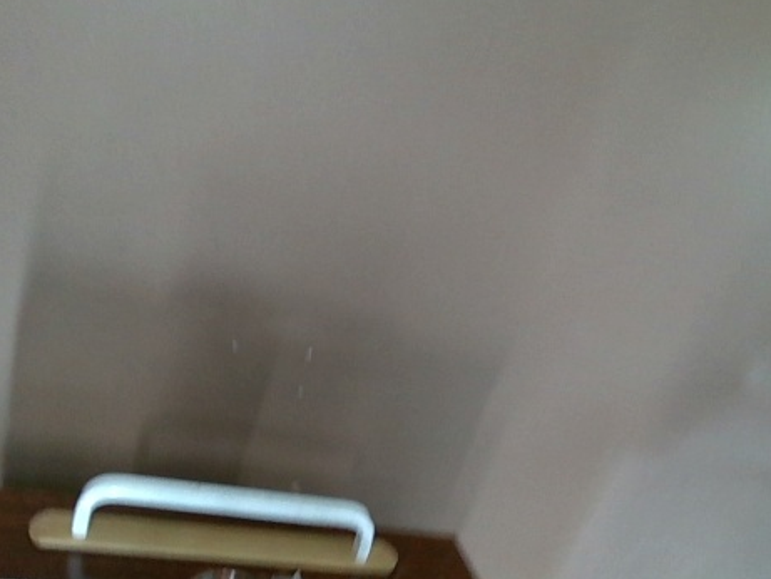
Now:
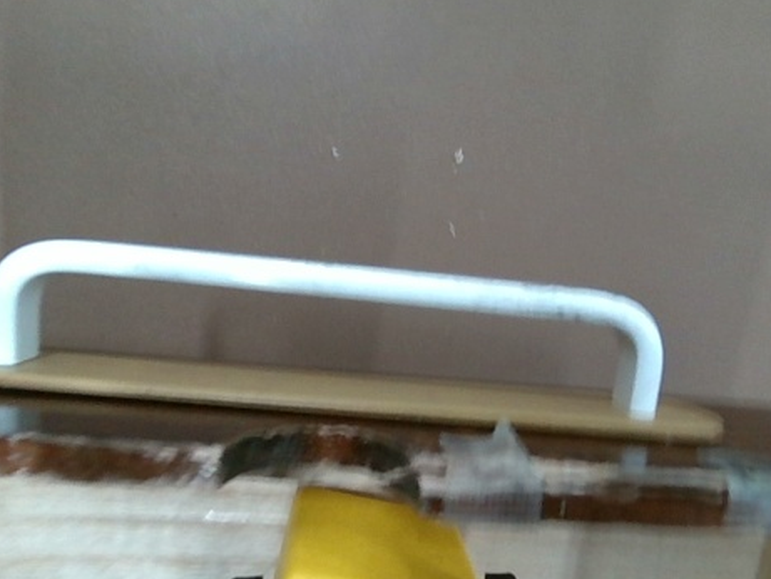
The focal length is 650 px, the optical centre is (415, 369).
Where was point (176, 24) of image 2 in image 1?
[144, 267]
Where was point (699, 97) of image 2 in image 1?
[453, 334]
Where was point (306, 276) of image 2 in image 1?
[222, 504]
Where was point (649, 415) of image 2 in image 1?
[363, 560]
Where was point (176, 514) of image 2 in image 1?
hidden
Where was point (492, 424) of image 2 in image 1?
[293, 571]
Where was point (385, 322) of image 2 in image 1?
[253, 436]
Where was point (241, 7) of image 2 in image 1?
[187, 262]
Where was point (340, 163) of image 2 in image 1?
[236, 350]
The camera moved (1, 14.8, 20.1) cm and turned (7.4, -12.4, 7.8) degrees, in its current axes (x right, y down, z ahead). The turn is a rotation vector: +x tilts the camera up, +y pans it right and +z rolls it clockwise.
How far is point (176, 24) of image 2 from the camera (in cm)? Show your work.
In image 1: (144, 267)
Lens distortion: small
With the camera's turn undone = (144, 267) rotated by (-7.4, 12.4, -7.8) degrees = (294, 381)
Disparity in y = 381 - 24 = 357 px
Pixels from centre = 381 - 369 = 12 px
Depth = (focal length * move down - pixels from centre * move ahead) / disparity = (650 * 14.8 - 12 * 20.1) / 357 = (9620 - 241.2) / 357 = 9378.8 / 357 = 26.3 cm
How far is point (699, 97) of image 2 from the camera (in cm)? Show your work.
In image 1: (453, 334)
Lens distortion: small
With the camera's turn undone = (453, 334) rotated by (-7.4, 12.4, -7.8) degrees = (599, 404)
Disparity in y = 404 - 97 = 307 px
Pixels from centre = 404 - 369 = 35 px
Depth = (focal length * move down - pixels from centre * move ahead) / disparity = (650 * 14.8 - 35 * 20.1) / 307 = (9620 - 703.5) / 307 = 8916.5 / 307 = 29.0 cm
